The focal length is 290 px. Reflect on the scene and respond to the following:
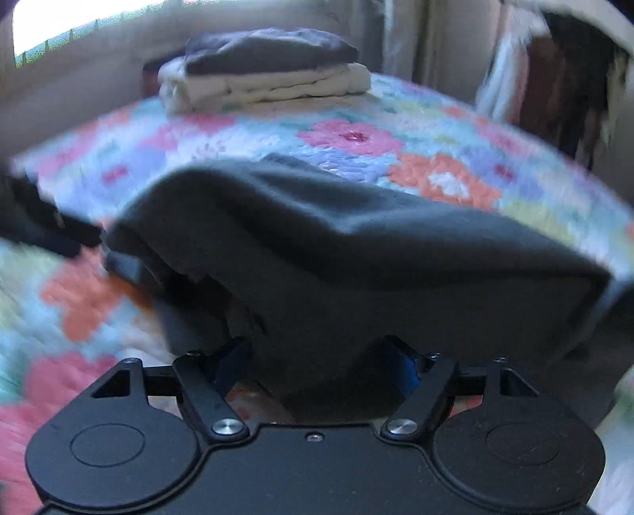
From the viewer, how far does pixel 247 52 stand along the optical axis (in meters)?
0.461

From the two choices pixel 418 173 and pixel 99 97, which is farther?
pixel 99 97

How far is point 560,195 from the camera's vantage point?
36.8cm

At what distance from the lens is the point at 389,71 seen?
45.74 inches

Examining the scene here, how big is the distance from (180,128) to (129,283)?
37.3 cm

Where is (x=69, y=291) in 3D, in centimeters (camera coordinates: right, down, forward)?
(-22.8, 1.7, 20.4)

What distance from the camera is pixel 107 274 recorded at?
22.1 cm

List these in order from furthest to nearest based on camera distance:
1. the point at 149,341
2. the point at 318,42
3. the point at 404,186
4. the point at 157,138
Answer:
the point at 318,42, the point at 157,138, the point at 404,186, the point at 149,341

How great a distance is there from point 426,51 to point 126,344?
1.641m

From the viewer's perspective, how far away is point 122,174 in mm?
347

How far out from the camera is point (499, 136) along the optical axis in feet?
1.712

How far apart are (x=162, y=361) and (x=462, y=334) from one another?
0.177 meters

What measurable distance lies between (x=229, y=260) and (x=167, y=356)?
0.283 ft

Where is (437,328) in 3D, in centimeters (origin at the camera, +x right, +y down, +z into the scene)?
(6.2, 2.7, 13.7)

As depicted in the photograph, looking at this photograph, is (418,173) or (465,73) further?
(465,73)

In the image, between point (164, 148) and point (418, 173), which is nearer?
point (418, 173)

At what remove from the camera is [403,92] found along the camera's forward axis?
0.718m

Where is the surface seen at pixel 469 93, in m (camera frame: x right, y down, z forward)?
(0.816, -0.952, 1.180)

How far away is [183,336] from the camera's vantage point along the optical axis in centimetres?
15.5

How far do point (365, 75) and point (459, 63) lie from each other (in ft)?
3.487

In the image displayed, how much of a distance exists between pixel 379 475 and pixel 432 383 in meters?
0.037

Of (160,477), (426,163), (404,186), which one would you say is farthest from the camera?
(426,163)

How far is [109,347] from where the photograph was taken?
0.576 ft
